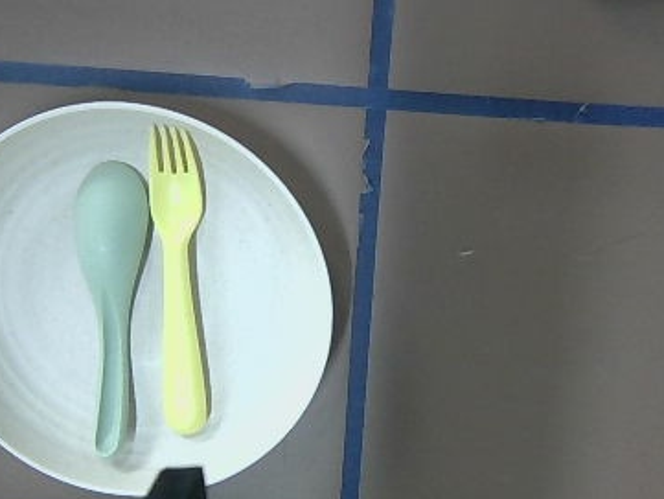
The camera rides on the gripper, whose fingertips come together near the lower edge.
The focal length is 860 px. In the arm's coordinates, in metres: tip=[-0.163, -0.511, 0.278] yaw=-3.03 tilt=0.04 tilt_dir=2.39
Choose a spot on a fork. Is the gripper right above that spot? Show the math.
Fork: pixel (175, 174)
Spot straight below the gripper: (421, 223)
Gap right in the picture ≈ -0.118 m
Gap up in the picture ≈ 0.029 m
Picture right, in the arm's axes = (cos(yaw), sin(yaw)) = (cos(-3.03), sin(-3.03)) = (-0.994, -0.111)
Picture up, in the arm's axes = (-sin(yaw), cos(yaw)) = (0.111, -0.994)
Move = gap right · picture right + gap up · picture up = -0.118 · (-0.994, -0.111) + 0.029 · (0.111, -0.994) = (0.121, -0.016) m
New position = tip + move = (-0.163, -0.511) + (0.121, -0.016) = (-0.042, -0.527) m
Length of the move = √(0.121² + (-0.016)²) = 0.122 m
Lined up (within 0.02 m)? 0.122 ≥ 0.02, so no
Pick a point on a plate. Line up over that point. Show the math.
Plate: pixel (4, 293)
Spot straight below the gripper: (421, 223)
Gap right in the picture ≈ -0.210 m
Gap up in the picture ≈ -0.029 m
Picture right, in the arm's axes = (cos(yaw), sin(yaw)) = (cos(-3.03), sin(-3.03)) = (-0.994, -0.111)
Picture up, in the arm's axes = (-sin(yaw), cos(yaw)) = (0.111, -0.994)
Move = gap right · picture right + gap up · picture up = -0.210 · (-0.994, -0.111) + (-0.029) · (0.111, -0.994) = (0.206, 0.052) m
New position = tip + move = (-0.163, -0.511) + (0.206, 0.052) = (0.043, -0.459) m
Length of the move = √(0.206² + 0.052²) = 0.212 m
Lined up before the move (within 0.02 m)? 0.212 ≥ 0.02, so no
